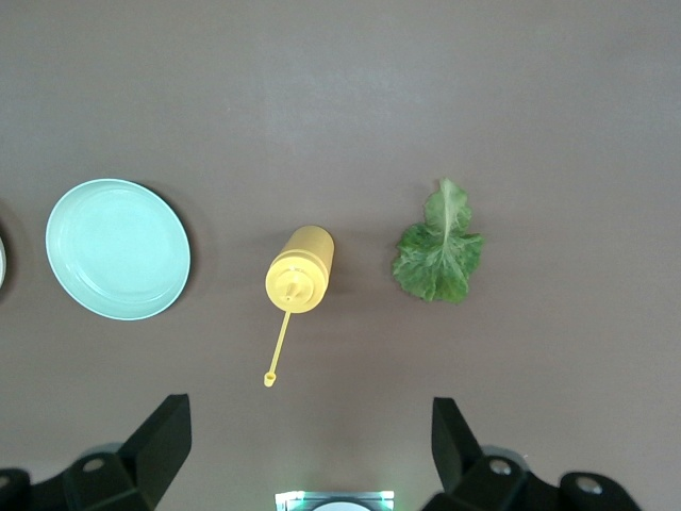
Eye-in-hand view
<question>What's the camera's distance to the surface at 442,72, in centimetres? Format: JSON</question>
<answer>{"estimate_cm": 52}</answer>
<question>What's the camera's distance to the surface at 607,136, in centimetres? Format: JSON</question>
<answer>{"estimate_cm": 53}</answer>
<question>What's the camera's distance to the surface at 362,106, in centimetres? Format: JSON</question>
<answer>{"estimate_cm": 53}</answer>
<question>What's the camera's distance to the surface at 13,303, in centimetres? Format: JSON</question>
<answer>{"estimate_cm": 61}</answer>
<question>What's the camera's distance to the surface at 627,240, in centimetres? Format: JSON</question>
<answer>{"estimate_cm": 56}</answer>
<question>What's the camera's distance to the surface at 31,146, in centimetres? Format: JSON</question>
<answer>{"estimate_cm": 55}</answer>
